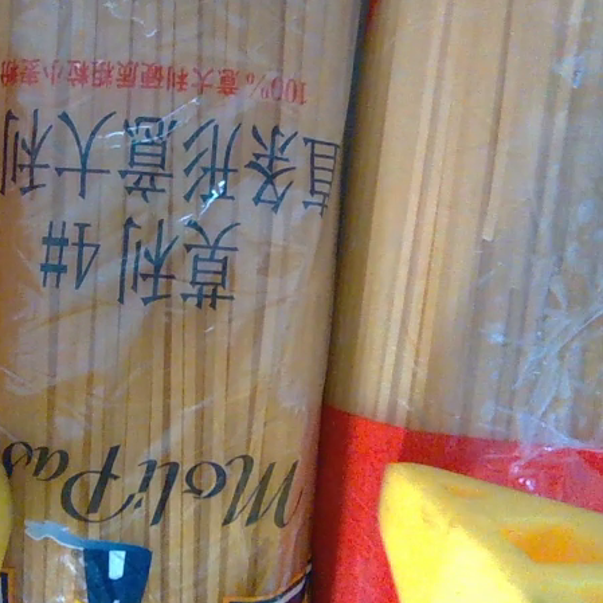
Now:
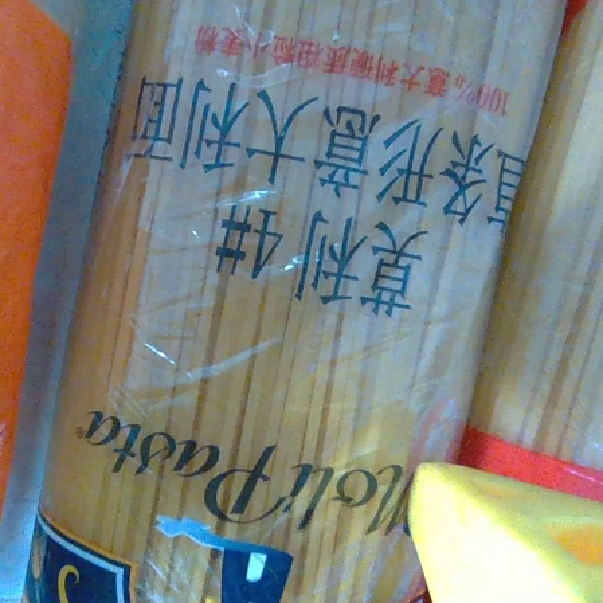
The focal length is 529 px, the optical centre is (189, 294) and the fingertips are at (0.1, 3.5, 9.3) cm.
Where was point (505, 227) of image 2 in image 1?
[329, 210]
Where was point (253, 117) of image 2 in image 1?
[58, 138]
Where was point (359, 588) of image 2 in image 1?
[226, 580]
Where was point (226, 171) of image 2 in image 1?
[40, 191]
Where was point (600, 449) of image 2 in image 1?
[444, 414]
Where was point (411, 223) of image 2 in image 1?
[222, 217]
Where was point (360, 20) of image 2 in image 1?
[147, 35]
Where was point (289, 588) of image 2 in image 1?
[151, 584]
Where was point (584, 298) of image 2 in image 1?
[414, 267]
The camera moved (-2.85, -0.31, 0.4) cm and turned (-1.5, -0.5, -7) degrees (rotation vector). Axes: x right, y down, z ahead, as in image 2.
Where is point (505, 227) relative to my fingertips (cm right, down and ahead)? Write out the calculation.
Same point in image 1: (329, 210)
Lens distortion: small
Without the rotation = (329, 210) rotated by (1.5, 0.5, 7) degrees = (345, 214)
Shift in x = 345 - 505 = -160 px
Pixels from centre = 345 - 189 = 156 px
Depth = (focal length * move right - pixels from centre * move ahead) / shift = (529 * (-2.85) - 156 * 0.4) / (-160) = (-1507.65 - 62.4) / (-160) = -1570.05 / (-160) = 9.8 cm
Right of the camera = (x - centre x) * depth / focal length = (505 - 189) * 9.8 / 529 = 5.9 cm
Down from the camera = (y - centre y) * depth / focal length = (227 - 294) * 9.8 / 529 = -1.2 cm
From the fingertips = (right, down, depth) - fingertips = (5.9, -1.2, 9.8) - (0.1, 3.5, 9.3) = (5.8, -4.7, 0.5) cm
If I closed now, would that point be between the fingertips? no
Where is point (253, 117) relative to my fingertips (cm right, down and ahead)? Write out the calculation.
Same point in image 1: (58, 138)
Lens distortion: small
Without the rotation = (58, 138) rotated by (1.5, 0.5, 7) degrees = (83, 109)
Shift in x = 83 - 253 = -170 px
Pixels from centre = 83 - 189 = -106 px
Depth = (focal length * move right - pixels from centre * move ahead) / shift = (529 * (-2.85) - (-106) * 0.4) / (-170) = (-1507.65 - (-42.4)) / (-170) = -1465.25 / (-170) = 8.6 cm
Right of the camera = (x - centre x) * depth / focal length = (253 - 189) * 8.6 / 529 = 1.0 cm
Down from the camera = (y - centre y) * depth / focal length = (117 - 294) * 8.6 / 529 = -2.9 cm
From the fingertips = (right, down, depth) - fingertips = (1.0, -2.9, 8.6) - (0.1, 3.5, 9.3) = (0.9, -6.4, -0.7) cm
If I closed now, would that point be between the fingertips? no
